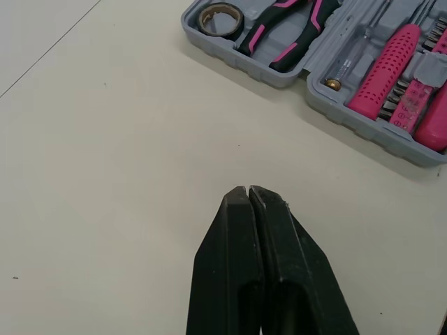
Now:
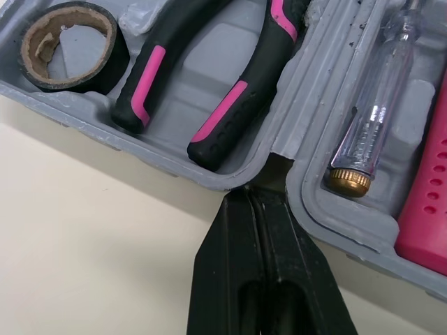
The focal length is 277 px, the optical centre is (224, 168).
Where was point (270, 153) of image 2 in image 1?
[302, 68]
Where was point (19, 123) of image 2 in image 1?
[185, 52]
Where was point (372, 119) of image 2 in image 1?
[344, 65]
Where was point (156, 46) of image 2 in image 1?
[261, 24]
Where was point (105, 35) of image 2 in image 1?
[236, 18]
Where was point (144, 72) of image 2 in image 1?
[255, 34]
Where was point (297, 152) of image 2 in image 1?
[312, 69]
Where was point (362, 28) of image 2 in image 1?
[346, 29]
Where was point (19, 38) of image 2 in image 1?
[198, 13]
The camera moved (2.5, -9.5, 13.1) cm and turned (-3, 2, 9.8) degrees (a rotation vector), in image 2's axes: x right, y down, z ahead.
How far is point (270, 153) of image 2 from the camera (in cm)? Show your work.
Match in image 1: (302, 68)
Lens distortion: small
Corrected for the turn = (302, 68) rotated by (3, -2, -9.8) degrees = (274, 41)
Disparity in y = 41 - 153 = -112 px
Pixels from centre = 41 - 168 = -127 px
Depth = (focal length * move down - pixels from centre * move ahead) / disparity = (277 * (-9.5) - (-127) * 13.1) / (-112) = (-2631.5 - (-1663.7)) / (-112) = -967.8 / (-112) = 8.6 cm
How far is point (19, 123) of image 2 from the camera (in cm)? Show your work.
Match in image 1: (185, 52)
Lens distortion: small
Corrected for the turn = (185, 52) rotated by (3, -2, -9.8) degrees = (153, 43)
Disparity in x = 153 - 19 = 134 px
Pixels from centre = 153 - 224 = -71 px
Depth = (focal length * move right - pixels from centre * move ahead) / disparity = (277 * 2.5 - (-71) * 13.1) / 134 = (692.5 - (-930.1)) / 134 = 1622.6 / 134 = 12.1 cm
